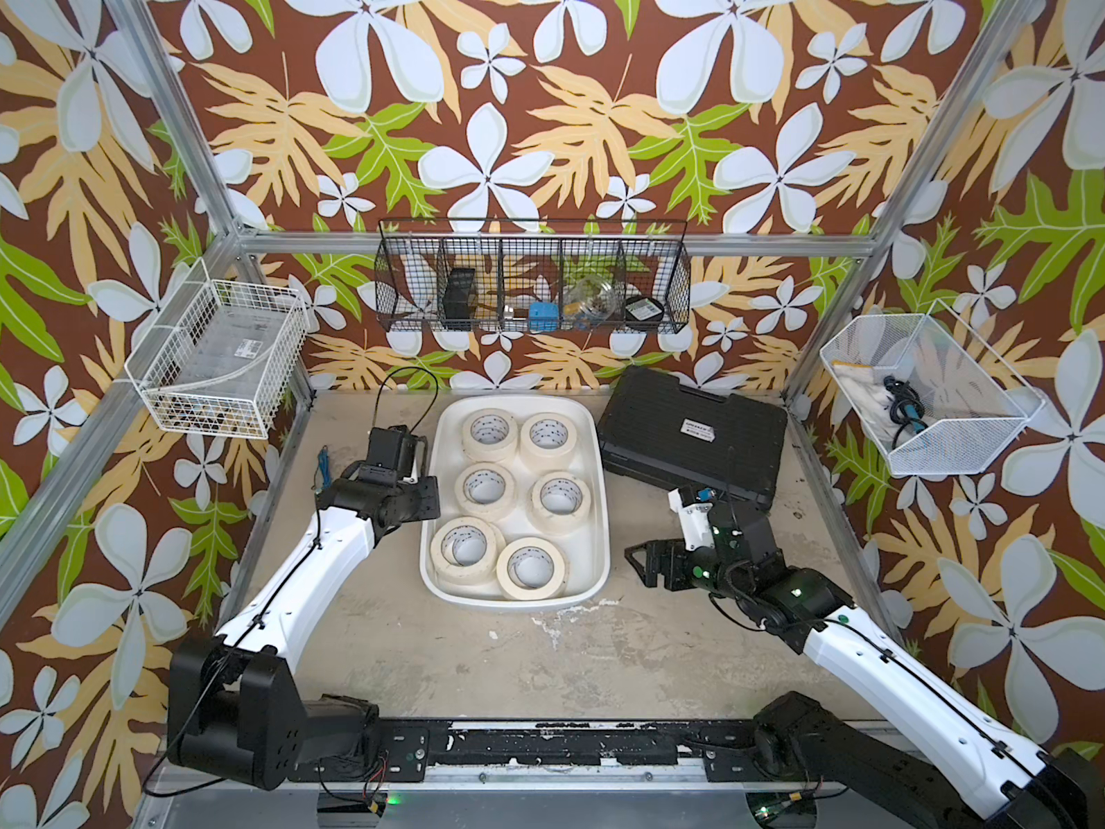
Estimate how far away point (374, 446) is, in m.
0.652
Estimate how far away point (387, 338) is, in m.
1.162
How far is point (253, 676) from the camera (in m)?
0.405
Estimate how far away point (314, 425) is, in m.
1.192
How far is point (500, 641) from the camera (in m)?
0.862
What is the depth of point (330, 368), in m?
1.233
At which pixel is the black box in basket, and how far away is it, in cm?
(459, 285), 101.8 cm
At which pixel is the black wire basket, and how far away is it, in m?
(450, 285), 1.015 m
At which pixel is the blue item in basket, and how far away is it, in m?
(544, 316), 0.969 m
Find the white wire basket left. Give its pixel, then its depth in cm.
(215, 351), 79.2 cm
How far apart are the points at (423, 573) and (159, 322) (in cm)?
55.2
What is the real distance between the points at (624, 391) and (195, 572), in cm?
89.9
